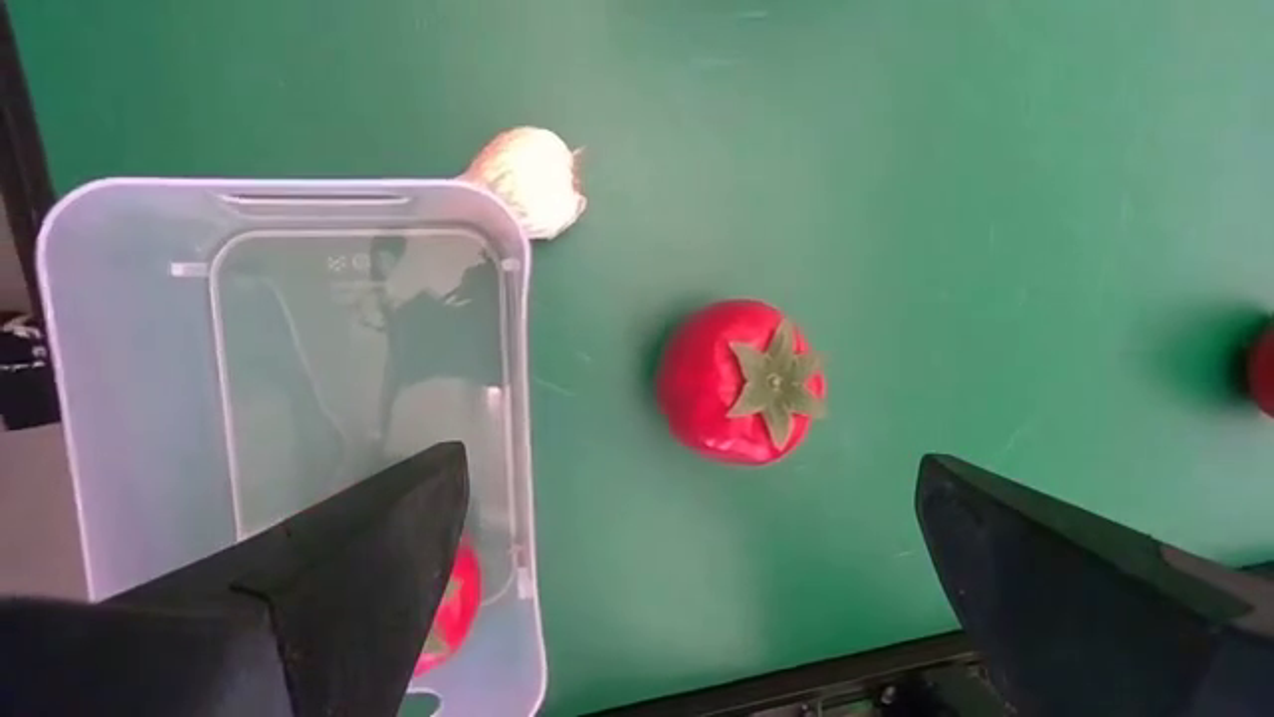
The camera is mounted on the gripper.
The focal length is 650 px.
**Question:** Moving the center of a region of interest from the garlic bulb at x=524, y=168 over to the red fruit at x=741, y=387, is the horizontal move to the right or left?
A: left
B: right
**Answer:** B

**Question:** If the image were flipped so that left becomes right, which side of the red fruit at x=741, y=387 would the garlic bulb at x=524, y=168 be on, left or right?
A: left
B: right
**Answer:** B

